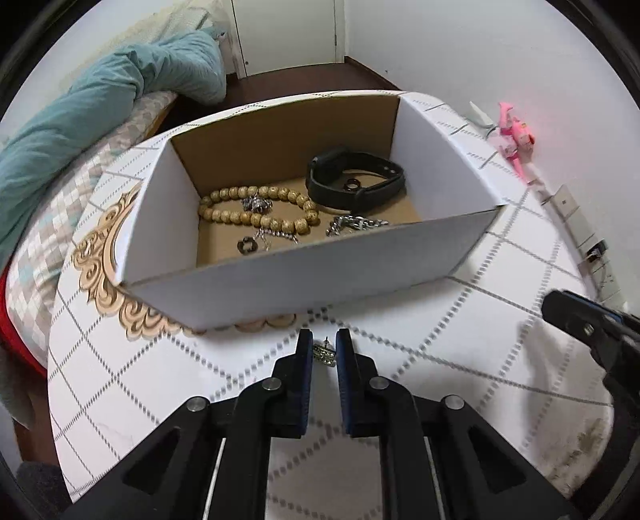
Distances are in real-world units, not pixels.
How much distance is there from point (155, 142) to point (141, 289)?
1.056 ft

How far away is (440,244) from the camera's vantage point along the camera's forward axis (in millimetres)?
105

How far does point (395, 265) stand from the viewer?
0.114 meters

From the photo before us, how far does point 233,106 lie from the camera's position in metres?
1.203

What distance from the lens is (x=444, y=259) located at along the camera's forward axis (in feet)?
0.401

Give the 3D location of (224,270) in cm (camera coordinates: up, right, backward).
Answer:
(0.1, -3.6, -8.4)

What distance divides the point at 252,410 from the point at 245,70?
2324mm

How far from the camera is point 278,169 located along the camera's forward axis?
0.595 ft

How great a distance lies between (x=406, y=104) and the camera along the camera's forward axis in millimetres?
138

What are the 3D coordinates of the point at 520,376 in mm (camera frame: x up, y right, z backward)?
(-71, 134, -114)

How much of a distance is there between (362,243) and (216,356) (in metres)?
0.109

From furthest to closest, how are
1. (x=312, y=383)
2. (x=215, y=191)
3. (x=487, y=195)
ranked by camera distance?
(x=215, y=191) → (x=312, y=383) → (x=487, y=195)

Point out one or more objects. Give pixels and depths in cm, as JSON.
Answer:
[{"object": "box", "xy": [304, 276], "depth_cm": 10.3}]

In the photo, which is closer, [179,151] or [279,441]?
[279,441]

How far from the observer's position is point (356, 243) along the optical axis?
88 millimetres

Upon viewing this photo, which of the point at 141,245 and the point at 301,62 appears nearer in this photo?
the point at 141,245

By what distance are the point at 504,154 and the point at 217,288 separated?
0.806 metres

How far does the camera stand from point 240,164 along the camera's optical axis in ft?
0.553
